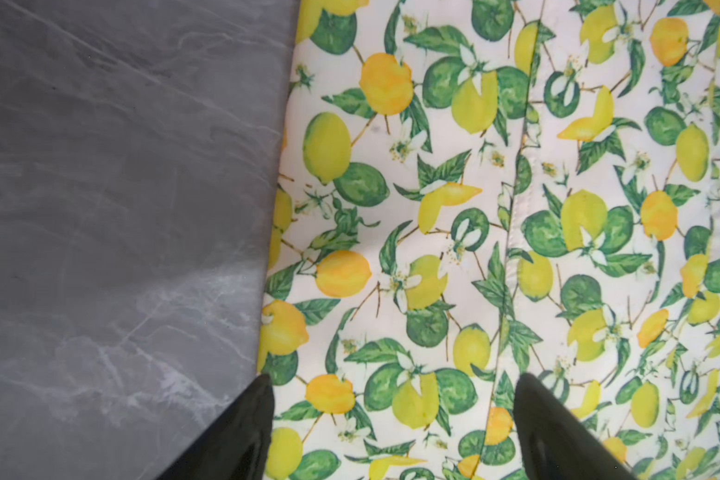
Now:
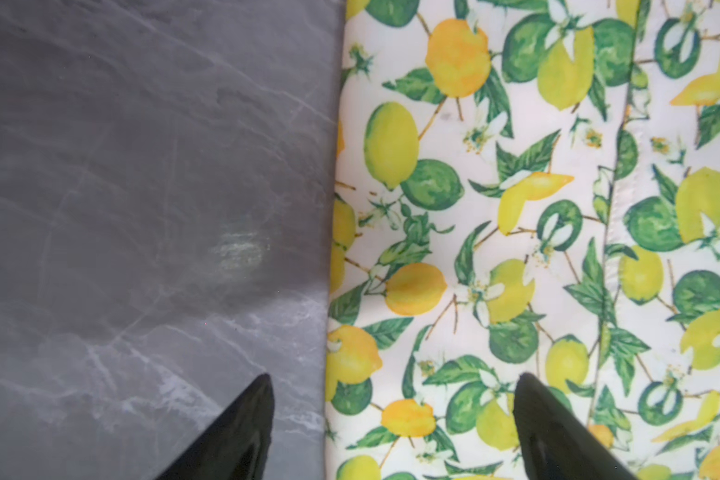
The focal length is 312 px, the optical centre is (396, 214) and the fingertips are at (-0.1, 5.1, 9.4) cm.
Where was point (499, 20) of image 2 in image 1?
[420, 58]
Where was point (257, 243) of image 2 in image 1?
[244, 251]
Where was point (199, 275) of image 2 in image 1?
[196, 281]
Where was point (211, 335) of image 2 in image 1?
[206, 333]
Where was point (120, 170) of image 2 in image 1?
[129, 195]
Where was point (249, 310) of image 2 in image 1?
[240, 309]
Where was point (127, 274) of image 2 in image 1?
[134, 282]
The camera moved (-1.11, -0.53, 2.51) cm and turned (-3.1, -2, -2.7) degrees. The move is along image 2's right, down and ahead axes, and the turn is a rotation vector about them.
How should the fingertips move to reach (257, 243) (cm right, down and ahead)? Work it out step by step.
Same point in image 1: (244, 251)
Lens distortion: small, but non-square pixels can throw off triangulation
Estimated depth ≈ 11.4 cm
Right of the camera = (x − centre x) × depth / focal length = (257 − 396) × 11.4 / 312 = -5.1 cm
Down from the camera = (y − centre y) × depth / focal length = (243 − 214) × 11.4 / 312 = 1.1 cm
Offset = (right, down, depth) − fingertips = (-5.1, 1.1, 11.4) − (-0.1, 5.1, 9.4) = (-5.0, -4.0, 2.0) cm
Between the fingers? no
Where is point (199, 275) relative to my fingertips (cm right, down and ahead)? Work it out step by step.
Same point in image 1: (196, 281)
Lens distortion: small
With the camera's turn undone = (196, 281) rotated by (3.1, 2, 2.7) degrees = (210, 253)
Shift in y = 253 − 275 = -22 px
Pixels from centre = 253 − 214 = 39 px
Depth = (focal length × move down − pixels from centre × move ahead) / shift = (312 × (-0.53) − 39 × 2.51) / (-22) = (-165.36 − 97.89) / (-22) = -263.25 / (-22) = 12.0 cm
Right of the camera = (x − centre x) × depth / focal length = (199 − 396) × 12.0 / 312 = -7.6 cm
Down from the camera = (y − centre y) × depth / focal length = (275 − 214) × 12.0 / 312 = 2.3 cm
Offset = (right, down, depth) − fingertips = (-7.6, 2.3, 12.0) − (-0.1, 5.1, 9.4) = (-7.5, -2.8, 2.6) cm
Between the fingers? no
